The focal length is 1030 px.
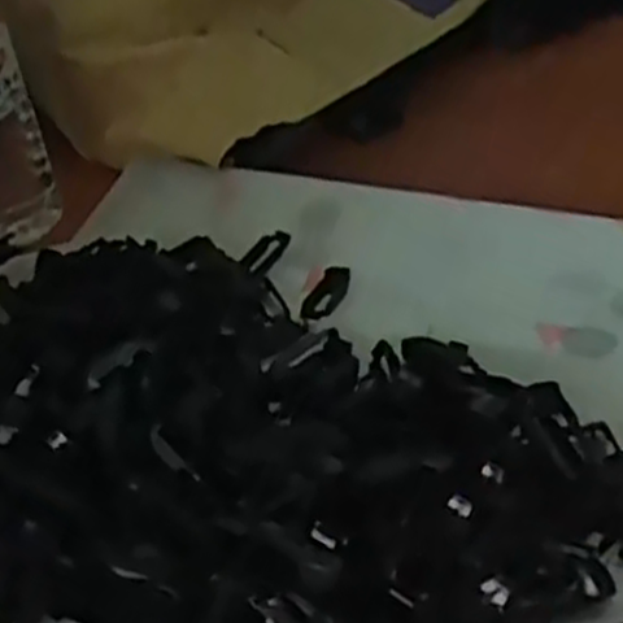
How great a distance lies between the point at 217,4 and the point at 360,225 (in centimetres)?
26.2

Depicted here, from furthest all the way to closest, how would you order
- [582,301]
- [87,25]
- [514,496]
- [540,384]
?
[87,25] > [582,301] > [540,384] > [514,496]

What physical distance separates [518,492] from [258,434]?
12.6 cm

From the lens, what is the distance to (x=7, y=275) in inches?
26.97

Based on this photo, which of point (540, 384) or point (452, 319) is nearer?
point (540, 384)

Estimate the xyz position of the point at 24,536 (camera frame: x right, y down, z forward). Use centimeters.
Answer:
(-13.2, 10.3, 47.5)

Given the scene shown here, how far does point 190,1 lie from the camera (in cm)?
82.7

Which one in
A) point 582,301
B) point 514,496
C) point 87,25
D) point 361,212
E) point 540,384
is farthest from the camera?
point 87,25

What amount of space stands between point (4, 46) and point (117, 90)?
0.419 feet

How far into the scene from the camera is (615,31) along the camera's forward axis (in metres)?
1.029

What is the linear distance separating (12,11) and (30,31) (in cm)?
2.0

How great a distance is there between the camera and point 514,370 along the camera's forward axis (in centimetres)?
56.7

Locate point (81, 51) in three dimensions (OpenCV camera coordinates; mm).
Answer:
(-182, -206, 818)

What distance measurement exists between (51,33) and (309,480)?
50.8cm

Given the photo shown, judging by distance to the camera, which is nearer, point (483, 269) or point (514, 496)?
point (514, 496)

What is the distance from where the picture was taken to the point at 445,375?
559 mm

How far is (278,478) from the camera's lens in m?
0.477

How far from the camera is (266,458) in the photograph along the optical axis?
0.486 metres

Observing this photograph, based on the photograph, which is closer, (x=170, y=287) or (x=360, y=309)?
(x=170, y=287)

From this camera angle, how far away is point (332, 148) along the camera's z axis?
0.802m

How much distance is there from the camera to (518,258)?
0.641m

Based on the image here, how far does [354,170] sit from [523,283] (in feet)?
0.733

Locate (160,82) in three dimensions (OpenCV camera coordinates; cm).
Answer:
(-11.9, -18.1, 81.4)
